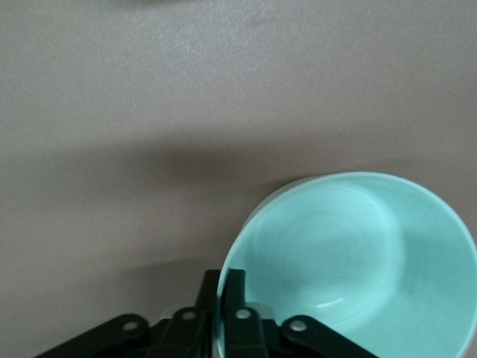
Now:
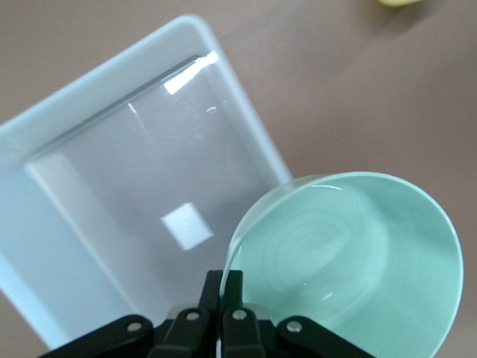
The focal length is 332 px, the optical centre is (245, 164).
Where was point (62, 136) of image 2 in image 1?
out of view
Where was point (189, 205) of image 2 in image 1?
out of view
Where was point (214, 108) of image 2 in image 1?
out of view
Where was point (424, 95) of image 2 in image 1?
[113, 170]
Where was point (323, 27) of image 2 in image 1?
out of view
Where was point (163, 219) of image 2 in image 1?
out of view
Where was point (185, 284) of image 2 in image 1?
out of view
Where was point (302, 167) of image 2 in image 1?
out of view
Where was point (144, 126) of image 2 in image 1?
out of view
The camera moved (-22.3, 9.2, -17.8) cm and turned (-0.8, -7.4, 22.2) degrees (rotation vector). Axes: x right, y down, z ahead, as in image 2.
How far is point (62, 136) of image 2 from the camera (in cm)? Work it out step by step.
In image 1: out of view, so can't triangulate
Depth ≈ 33.9 cm
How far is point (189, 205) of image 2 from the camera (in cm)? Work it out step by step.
In image 1: out of view, so can't triangulate
Depth ≈ 35.9 cm
